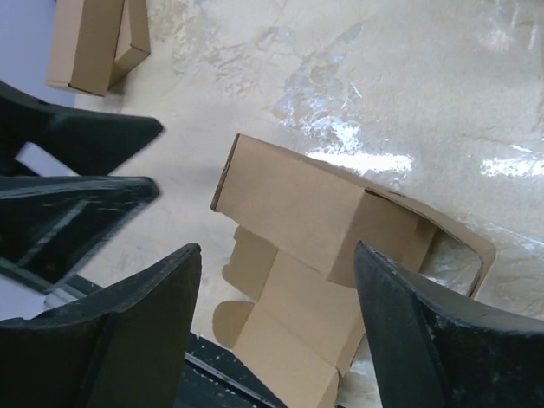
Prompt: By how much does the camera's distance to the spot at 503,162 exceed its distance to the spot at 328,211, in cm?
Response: 3.3 cm

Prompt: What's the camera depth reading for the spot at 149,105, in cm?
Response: 49.3 cm

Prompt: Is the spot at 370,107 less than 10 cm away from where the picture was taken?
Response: No

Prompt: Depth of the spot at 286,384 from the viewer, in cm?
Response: 32.6 cm

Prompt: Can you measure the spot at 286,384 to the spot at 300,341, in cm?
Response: 4.6 cm

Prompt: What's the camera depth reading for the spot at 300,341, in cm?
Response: 32.1 cm

